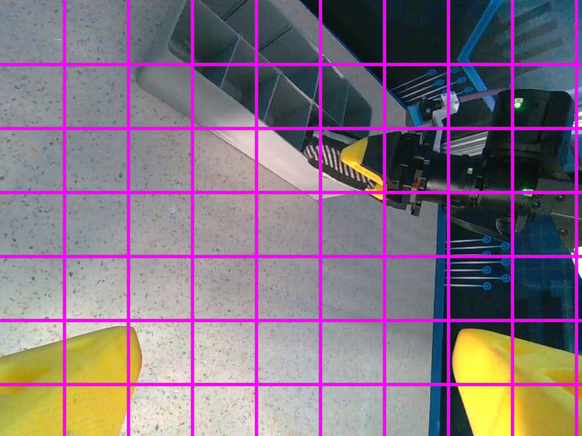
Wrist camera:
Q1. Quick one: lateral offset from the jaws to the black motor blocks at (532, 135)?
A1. Right: 22.1 cm

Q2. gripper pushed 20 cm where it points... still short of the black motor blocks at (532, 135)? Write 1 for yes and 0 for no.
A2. 1

